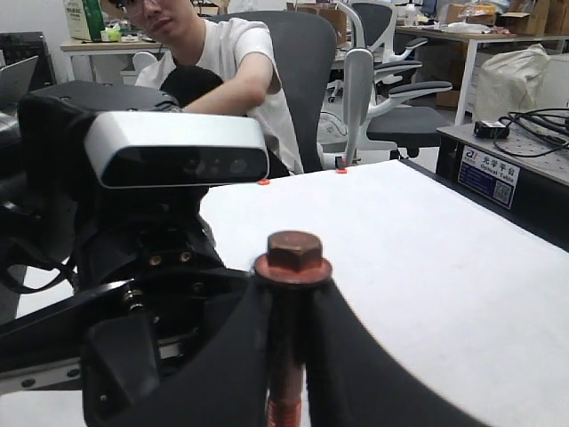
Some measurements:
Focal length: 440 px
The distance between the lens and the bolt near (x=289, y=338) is 4.1 in.
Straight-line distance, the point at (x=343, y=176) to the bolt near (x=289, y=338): 25.6 in.
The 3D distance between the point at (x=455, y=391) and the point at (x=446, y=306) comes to 4.2 in.
